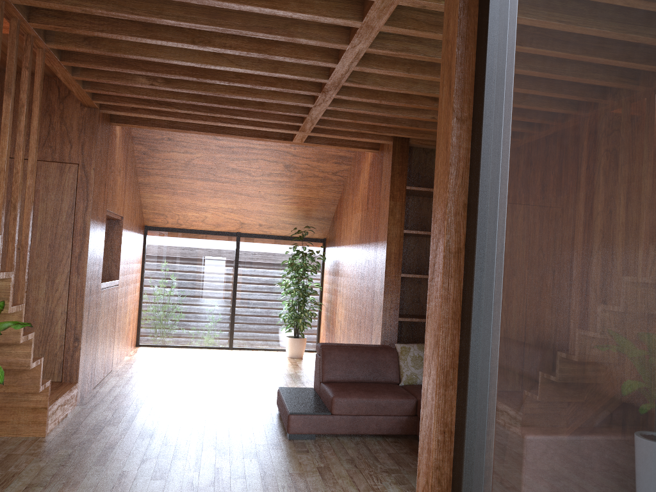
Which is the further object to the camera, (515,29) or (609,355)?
(515,29)

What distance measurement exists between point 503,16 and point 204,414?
3.74 m

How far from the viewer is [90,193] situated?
14.4 ft

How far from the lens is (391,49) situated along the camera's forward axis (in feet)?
9.45

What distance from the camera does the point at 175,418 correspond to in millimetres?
4182

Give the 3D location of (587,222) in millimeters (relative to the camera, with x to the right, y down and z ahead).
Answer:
(441, -47, 1000)

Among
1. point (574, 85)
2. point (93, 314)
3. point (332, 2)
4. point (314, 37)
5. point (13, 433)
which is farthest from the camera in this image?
point (93, 314)

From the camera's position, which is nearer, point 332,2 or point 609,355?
point 609,355

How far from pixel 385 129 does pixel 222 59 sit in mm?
1717

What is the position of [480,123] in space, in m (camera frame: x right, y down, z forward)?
(0.35, -0.31, 1.40)

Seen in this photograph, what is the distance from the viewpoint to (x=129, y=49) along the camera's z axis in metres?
3.17

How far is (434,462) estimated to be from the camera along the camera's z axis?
4.62ft

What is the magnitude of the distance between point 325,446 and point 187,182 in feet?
12.9

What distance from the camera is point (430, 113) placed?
4100 millimetres

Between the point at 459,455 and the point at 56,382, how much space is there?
3.82 meters

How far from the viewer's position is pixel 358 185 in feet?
19.9

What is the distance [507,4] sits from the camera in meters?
1.36

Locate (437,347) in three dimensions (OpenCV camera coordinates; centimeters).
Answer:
(25, 25, 143)

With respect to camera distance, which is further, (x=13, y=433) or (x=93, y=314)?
(x=93, y=314)

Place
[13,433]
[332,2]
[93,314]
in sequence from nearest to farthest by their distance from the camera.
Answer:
[332,2] < [13,433] < [93,314]

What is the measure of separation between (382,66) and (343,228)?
3599 millimetres

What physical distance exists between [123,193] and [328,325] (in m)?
2.94

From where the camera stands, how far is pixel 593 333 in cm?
96
